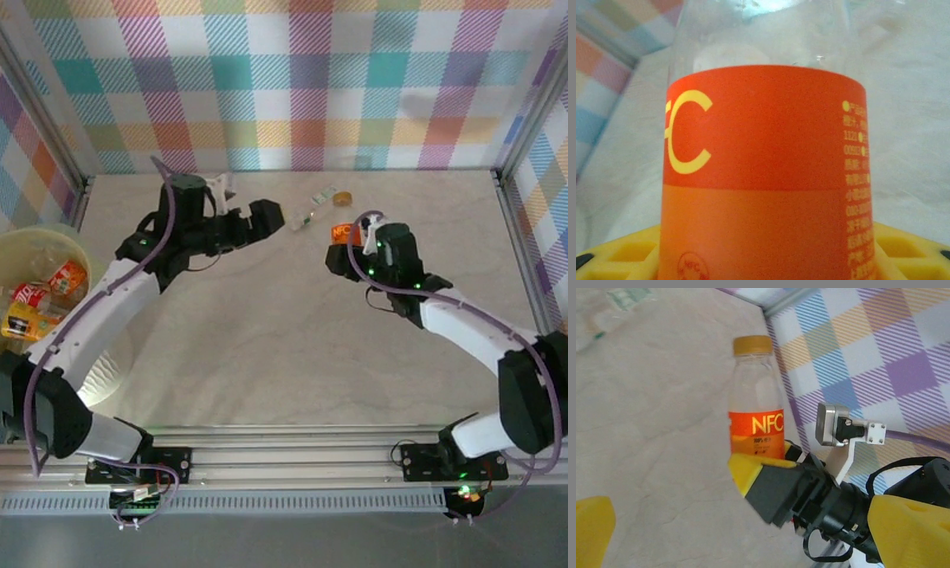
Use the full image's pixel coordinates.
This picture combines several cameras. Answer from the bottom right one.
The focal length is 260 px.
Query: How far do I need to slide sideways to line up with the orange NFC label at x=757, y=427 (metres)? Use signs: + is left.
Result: -0.02
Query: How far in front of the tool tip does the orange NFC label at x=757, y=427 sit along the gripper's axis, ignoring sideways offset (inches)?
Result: 6
